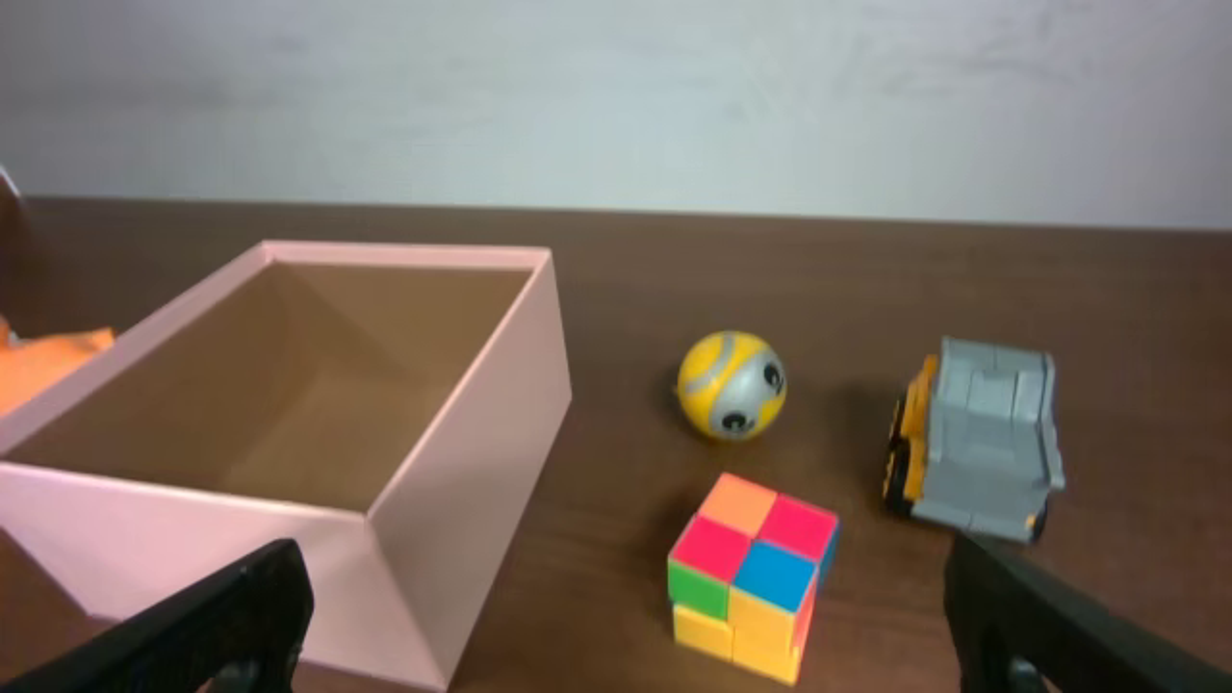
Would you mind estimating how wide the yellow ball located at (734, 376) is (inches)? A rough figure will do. about 2 inches
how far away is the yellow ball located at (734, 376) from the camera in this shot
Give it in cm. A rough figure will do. about 32 centimetres
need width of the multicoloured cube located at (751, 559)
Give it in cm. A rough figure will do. about 5 centimetres
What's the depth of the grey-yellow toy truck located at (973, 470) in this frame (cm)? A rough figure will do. about 25 centimetres
